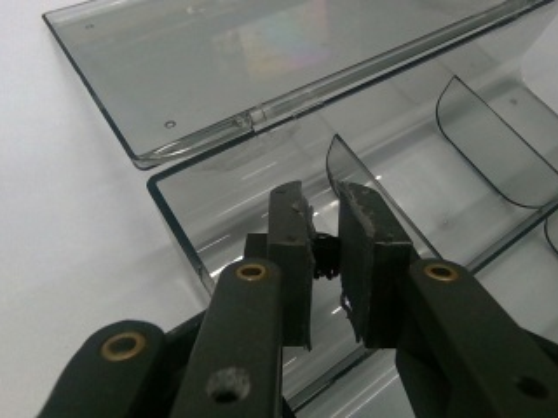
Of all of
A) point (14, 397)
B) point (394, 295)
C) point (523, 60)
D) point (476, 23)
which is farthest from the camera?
point (523, 60)

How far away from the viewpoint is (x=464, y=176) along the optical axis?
0.502 feet

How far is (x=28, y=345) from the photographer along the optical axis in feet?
0.367

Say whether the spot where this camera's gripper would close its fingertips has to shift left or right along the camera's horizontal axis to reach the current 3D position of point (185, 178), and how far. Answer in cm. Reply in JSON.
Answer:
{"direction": "left", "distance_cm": 3.5}

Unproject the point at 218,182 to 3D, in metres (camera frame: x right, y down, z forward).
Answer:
(-0.017, -0.008, 0.110)

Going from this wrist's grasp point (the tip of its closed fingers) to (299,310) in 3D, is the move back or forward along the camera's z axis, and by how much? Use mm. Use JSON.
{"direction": "back", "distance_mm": 30}

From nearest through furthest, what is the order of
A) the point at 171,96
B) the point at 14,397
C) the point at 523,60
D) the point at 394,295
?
the point at 394,295, the point at 14,397, the point at 171,96, the point at 523,60

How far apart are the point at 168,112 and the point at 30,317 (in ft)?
0.274

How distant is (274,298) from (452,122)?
0.413 feet

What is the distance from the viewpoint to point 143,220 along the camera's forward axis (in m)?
0.133

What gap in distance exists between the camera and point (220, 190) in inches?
4.56

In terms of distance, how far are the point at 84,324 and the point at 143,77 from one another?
0.097 meters

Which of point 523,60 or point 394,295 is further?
point 523,60

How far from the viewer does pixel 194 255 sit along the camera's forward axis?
0.070 m

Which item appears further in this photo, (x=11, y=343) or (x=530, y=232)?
(x=530, y=232)

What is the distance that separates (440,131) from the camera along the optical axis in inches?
6.35

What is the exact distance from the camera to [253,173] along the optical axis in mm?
117

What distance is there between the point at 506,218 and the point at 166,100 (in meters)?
0.140

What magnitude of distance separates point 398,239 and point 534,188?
0.094 meters

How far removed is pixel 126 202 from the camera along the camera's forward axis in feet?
0.443

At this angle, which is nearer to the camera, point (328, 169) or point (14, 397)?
point (14, 397)

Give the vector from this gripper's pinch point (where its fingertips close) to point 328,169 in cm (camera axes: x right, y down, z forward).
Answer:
(0.7, -1.6, 2.8)

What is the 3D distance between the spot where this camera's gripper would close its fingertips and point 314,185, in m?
0.032

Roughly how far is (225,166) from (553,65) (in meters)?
0.158

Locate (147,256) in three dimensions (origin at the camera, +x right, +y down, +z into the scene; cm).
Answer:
(-4.4, 1.6, 12.7)

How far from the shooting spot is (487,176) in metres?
0.153

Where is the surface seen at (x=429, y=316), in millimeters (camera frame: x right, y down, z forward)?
(25, 18, 63)
